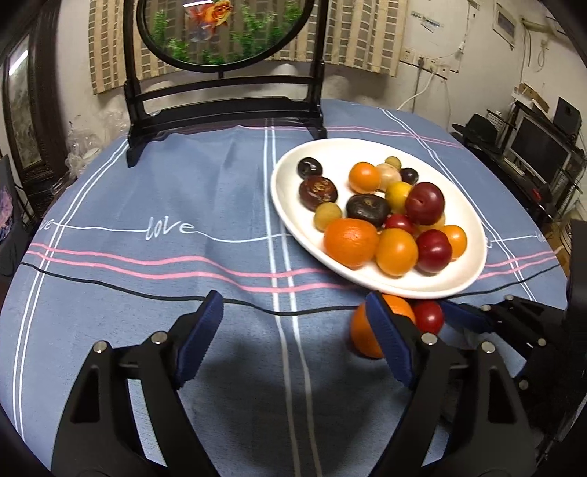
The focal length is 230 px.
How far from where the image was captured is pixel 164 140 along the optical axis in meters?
0.35

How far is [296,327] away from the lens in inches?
6.19

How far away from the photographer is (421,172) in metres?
0.28

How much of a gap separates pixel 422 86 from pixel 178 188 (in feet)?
4.04

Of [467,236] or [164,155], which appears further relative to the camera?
[164,155]

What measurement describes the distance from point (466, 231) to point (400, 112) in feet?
1.52

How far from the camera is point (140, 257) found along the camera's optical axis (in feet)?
0.59

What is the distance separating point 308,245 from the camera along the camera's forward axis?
0.531ft

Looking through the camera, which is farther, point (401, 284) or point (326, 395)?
point (401, 284)

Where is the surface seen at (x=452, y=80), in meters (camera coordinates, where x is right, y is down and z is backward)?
(0.887, -0.844, -0.792)

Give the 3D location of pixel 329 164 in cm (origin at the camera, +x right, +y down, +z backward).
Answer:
(4.7, -9.0, -28.3)

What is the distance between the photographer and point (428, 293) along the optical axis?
13.7 cm

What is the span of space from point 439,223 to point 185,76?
109.4cm

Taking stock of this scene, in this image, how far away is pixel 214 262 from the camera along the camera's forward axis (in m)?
0.18

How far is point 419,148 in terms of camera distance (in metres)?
0.36

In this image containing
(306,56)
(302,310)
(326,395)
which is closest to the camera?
(326,395)

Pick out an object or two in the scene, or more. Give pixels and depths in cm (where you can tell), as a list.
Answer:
- small red fruit (428, 316): 13.6 cm
- white oval plate (473, 253): 18.2 cm
- thin black cable (110, 286)
- blue striped cloth (165, 286): 16.2 cm

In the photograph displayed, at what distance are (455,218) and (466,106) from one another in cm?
129.6
